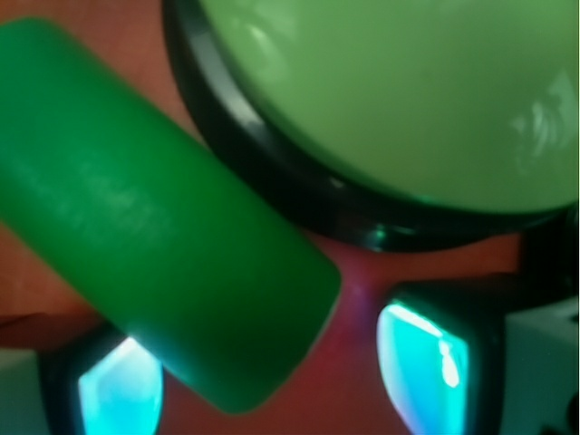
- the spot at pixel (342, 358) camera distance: 0.081 m.
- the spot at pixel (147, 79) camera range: 0.072 m.
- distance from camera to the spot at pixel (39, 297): 0.077 m.
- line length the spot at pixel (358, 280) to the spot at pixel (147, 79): 0.074 m.
